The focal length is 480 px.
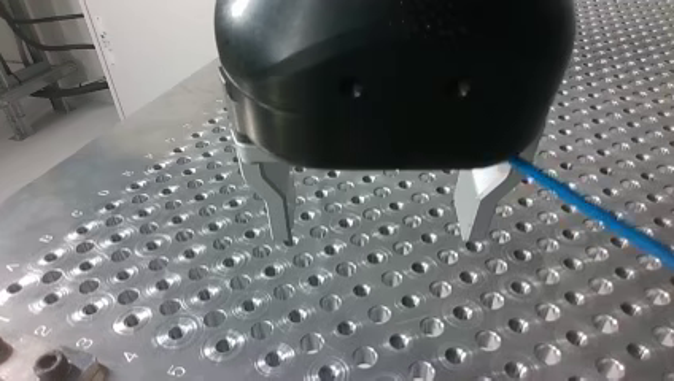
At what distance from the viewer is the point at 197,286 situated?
201mm

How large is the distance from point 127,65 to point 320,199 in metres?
1.520

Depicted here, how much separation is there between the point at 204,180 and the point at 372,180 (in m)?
0.093

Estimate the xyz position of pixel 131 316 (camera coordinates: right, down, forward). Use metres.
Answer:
(-0.083, 0.043, 0.189)

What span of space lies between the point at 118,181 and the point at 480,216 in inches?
7.92

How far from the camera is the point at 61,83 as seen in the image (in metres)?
1.894

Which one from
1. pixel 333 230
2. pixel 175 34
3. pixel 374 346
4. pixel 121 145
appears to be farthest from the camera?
pixel 175 34

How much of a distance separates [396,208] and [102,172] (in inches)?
6.68

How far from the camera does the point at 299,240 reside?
22.3cm

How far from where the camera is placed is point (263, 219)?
23.6 centimetres

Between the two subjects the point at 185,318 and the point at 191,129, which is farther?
the point at 191,129

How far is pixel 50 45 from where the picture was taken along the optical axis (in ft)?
5.888

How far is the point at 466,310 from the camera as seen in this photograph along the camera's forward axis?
18.6cm

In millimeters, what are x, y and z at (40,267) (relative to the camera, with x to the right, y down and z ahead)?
(-133, 27, 214)

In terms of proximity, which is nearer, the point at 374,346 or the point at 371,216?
the point at 374,346

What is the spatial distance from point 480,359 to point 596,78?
0.905 ft

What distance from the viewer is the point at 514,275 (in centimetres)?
19.9

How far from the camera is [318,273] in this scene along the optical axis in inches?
8.04

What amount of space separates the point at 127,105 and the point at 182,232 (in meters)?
1.596

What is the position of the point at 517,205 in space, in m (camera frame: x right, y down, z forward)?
(0.086, 0.000, 0.238)

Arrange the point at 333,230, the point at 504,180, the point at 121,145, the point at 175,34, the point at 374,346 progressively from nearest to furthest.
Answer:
1. the point at 504,180
2. the point at 374,346
3. the point at 333,230
4. the point at 121,145
5. the point at 175,34

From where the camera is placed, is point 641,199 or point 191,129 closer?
point 641,199

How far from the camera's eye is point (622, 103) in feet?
1.056
